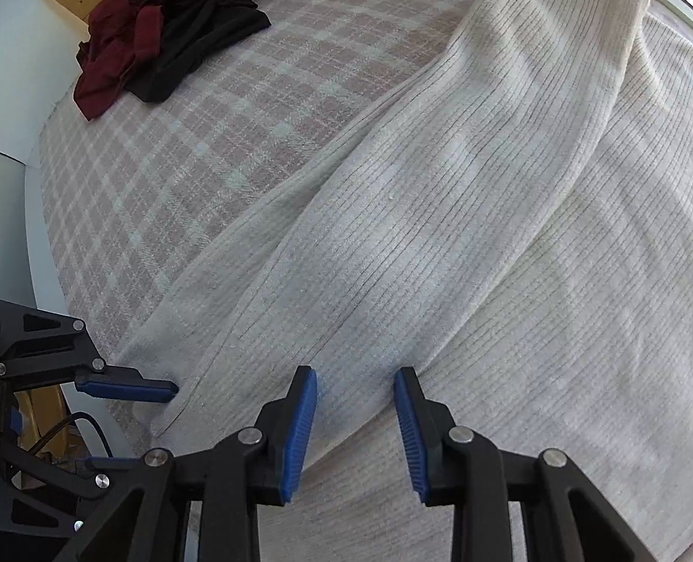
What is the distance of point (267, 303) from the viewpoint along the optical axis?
0.138 metres

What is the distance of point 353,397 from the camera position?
128 mm

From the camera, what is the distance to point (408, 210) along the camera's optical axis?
128 mm

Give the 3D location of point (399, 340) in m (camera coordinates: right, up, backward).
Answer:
(0.021, -0.024, -0.125)

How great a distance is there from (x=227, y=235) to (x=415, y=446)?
5.44 inches

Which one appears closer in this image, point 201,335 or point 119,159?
point 201,335

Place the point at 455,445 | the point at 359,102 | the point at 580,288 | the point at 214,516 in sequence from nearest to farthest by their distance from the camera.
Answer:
the point at 214,516 < the point at 455,445 < the point at 580,288 < the point at 359,102

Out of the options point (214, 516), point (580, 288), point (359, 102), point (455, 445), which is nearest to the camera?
point (214, 516)

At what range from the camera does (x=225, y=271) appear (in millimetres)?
160

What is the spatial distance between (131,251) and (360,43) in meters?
0.222

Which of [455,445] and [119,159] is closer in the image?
[455,445]

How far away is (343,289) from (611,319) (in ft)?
0.414

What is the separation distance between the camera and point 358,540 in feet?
0.405

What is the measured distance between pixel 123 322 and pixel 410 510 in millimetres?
212

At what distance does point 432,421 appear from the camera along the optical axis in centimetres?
8.5

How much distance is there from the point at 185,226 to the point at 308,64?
14.1cm

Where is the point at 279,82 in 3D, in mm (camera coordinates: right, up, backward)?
(-48, 140, -191)

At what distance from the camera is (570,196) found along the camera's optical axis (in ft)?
0.396

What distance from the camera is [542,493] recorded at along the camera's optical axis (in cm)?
5.1

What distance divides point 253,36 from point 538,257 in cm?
27.8

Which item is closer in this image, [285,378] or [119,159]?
[285,378]

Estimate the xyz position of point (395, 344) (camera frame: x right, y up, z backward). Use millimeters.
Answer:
(20, -25, -125)

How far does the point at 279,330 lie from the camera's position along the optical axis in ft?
0.449
